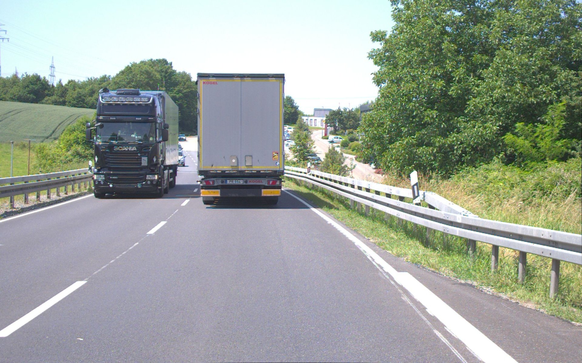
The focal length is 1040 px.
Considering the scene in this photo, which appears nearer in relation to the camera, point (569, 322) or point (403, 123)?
point (569, 322)

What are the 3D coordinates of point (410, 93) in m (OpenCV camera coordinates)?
(5.50, -3.79, 46.94)

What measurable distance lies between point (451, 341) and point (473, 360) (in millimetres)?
957

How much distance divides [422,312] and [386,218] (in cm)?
1426

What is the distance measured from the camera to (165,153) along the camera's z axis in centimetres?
3872

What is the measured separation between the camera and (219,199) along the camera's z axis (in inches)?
1267

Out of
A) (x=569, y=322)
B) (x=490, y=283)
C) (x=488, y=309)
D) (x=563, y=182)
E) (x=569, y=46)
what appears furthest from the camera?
(x=569, y=46)

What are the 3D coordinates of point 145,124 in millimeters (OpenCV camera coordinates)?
(-5584, -2087, 40477)

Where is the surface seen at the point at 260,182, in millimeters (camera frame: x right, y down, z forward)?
(-830, 134, 30169)

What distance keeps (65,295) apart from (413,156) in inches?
1407

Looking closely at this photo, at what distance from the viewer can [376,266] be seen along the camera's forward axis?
1484 centimetres

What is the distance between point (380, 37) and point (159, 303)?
126ft

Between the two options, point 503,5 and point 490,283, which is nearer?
point 490,283

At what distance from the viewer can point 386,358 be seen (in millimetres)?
8339

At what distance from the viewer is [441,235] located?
58.3ft

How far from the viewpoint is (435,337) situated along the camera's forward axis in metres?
9.24

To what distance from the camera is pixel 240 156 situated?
29.9 m

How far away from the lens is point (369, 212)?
27.9 meters

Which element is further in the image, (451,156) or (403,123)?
(403,123)

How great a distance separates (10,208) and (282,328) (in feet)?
74.3

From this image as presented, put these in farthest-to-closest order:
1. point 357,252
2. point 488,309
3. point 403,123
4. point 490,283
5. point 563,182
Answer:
point 403,123 → point 563,182 → point 357,252 → point 490,283 → point 488,309

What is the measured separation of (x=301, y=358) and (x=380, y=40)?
1625 inches

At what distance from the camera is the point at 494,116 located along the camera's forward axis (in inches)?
1755
